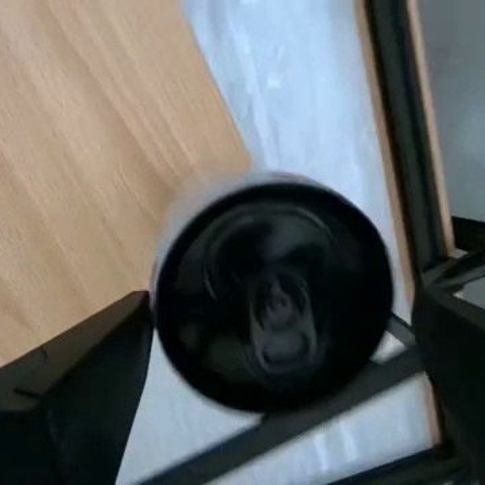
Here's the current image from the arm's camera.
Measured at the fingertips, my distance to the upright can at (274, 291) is 1.7 centimetres.
